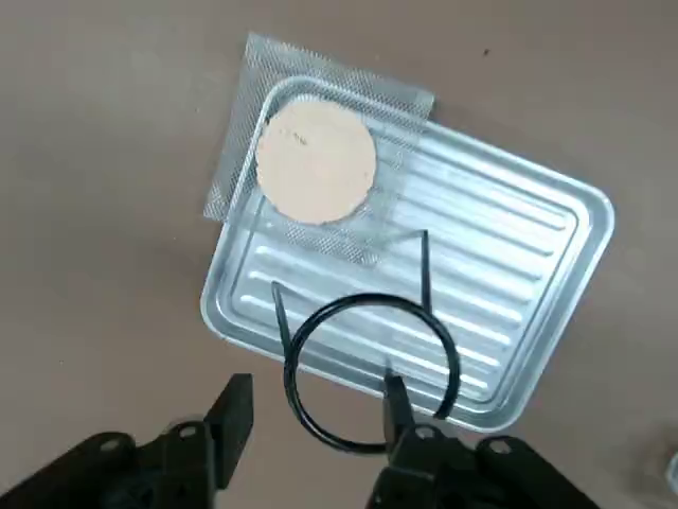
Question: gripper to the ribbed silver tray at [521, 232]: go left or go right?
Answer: Right.

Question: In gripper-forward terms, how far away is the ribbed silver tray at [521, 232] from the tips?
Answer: Roughly 15 centimeters.

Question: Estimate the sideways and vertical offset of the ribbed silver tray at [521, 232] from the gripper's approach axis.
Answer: Right by 14 centimeters, up by 5 centimeters.

